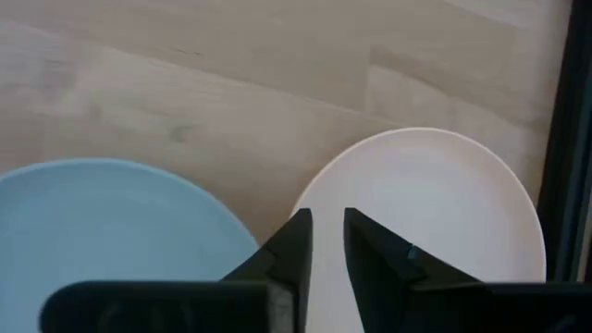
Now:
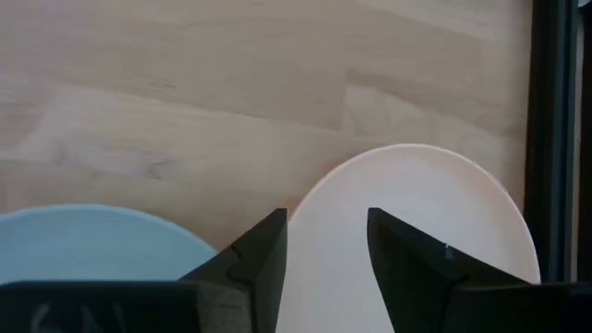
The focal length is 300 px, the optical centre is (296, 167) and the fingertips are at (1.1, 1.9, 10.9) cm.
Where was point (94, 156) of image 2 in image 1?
[122, 117]
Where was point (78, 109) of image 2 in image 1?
[109, 71]
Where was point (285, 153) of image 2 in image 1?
[303, 128]
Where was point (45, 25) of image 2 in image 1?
out of view
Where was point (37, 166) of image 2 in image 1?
[69, 122]
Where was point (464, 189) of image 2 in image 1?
[479, 177]
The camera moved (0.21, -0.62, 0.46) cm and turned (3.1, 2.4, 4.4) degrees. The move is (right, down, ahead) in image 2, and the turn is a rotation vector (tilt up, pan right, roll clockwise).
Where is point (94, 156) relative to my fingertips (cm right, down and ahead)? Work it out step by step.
Same point in image 1: (122, 117)
Lens distortion: small
Corrected for the turn = (122, 117) rotated by (-3.1, -2.4, -4.4) degrees = (103, 147)
Parallax in x = 103 - 94 = 9 px, too small to triangulate
Depth by eye ~ 16.3 cm
Right of the camera = (x - centre x) * depth / focal length = (94 - 296) * 16.3 / 300 = -11.0 cm
Down from the camera = (y - centre y) * depth / focal length = (156 - 167) * 16.3 / 300 = -0.6 cm
Offset = (right, down, depth) - fingertips = (-11.0, -0.6, 16.3) - (1.1, 1.9, 10.9) = (-12.1, -2.5, 5.4) cm
Between the fingers? no
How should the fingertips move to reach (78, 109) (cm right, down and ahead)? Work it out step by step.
Same point in image 1: (109, 71)
Lens distortion: small
Corrected for the turn = (109, 71) rotated by (-3.1, -2.4, -4.4) degrees = (88, 101)
Parallax in x = 88 - 78 = 10 px
Pixels from centre = 88 - 296 = -208 px
Depth = (focal length * move right - pixels from centre * move ahead) / parallax = (300 * 0.21 - (-208) * 0.46) / 10 = (63 - (-95.68)) / 10 = 158.68 / 10 = 15.9 cm
Right of the camera = (x - centre x) * depth / focal length = (78 - 296) * 15.9 / 300 = -11.6 cm
Down from the camera = (y - centre y) * depth / focal length = (109 - 167) * 15.9 / 300 = -3.1 cm
Offset = (right, down, depth) - fingertips = (-11.6, -3.1, 15.9) - (1.1, 1.9, 10.9) = (-12.7, -5.0, 5.0) cm
Between the fingers? no
